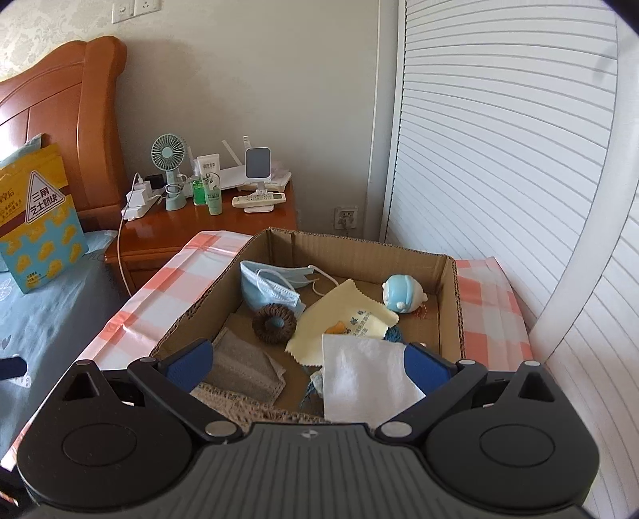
Operator: I need the width of the blue-white plush toy at (401, 293). Tell me briefly.
Robot: My estimate is 4.7 cm.
Operator: Report the depth value at the blue-white plush toy at (401, 293). Tell me briefly.
Robot: 32.8 cm or so.
Operator: Which sits closer to the camera, the blue face mask at (267, 287) or the white tissue at (367, 379), in this frame? Tell me briefly.
Robot: Looks like the white tissue.
Operator: Which is nearer to the camera, would you say: the brown scrunchie at (274, 323) or the grey cloth at (243, 367)? Tell me briefly.
Robot: The grey cloth sits closer.
